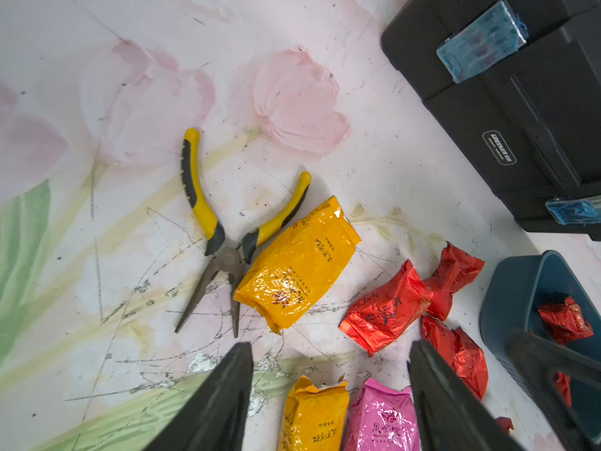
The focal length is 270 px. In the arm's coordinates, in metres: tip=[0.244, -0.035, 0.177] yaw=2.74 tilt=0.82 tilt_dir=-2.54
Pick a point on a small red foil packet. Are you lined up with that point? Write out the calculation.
Small red foil packet: pixel (385, 311)
Where the gripper would land if it went straight down: (244, 305)
Gap right in the image ≈ 0.134 m
Gap up in the image ≈ -0.014 m
Image right, in the arm's axes = (cos(yaw), sin(yaw)) = (cos(2.74), sin(2.74)) = (-0.920, 0.391)
Image up, in the arm's axes = (-sin(yaw), cos(yaw)) = (-0.391, -0.920)
Move = gap right * image right + gap up * image up = 0.134 * (-0.920, 0.391) + (-0.014) * (-0.391, -0.920) = (-0.118, 0.065) m
Goal = tip + move = (0.244, -0.035) + (-0.118, 0.065) = (0.126, 0.030) m
Distance to move = sqrt((-0.118)^2 + 0.065^2) = 0.135 m
Lined up (within 0.02 m)? 0.135 >= 0.02, so no
